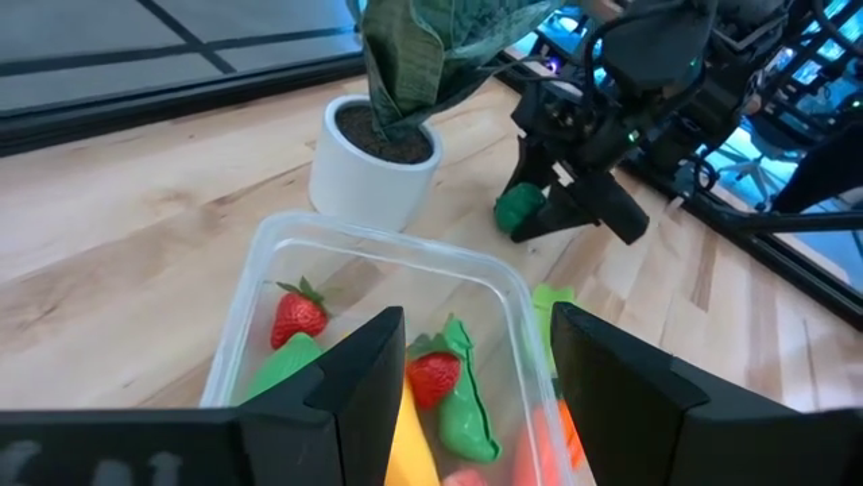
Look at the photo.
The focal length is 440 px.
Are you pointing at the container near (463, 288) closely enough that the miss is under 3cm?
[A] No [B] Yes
A
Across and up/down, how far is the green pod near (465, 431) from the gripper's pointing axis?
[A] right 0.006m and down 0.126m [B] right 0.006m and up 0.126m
A
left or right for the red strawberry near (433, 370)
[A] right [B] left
B
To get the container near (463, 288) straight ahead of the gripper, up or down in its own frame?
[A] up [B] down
B
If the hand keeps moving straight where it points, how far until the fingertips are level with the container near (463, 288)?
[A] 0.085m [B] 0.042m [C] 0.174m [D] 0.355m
C
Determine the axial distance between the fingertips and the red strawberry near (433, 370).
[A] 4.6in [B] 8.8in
A
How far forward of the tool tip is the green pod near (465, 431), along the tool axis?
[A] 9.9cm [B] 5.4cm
A
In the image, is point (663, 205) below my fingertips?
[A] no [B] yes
A
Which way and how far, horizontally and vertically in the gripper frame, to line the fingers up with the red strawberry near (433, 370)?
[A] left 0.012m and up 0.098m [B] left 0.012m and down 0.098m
B
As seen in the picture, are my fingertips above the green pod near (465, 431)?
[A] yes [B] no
A
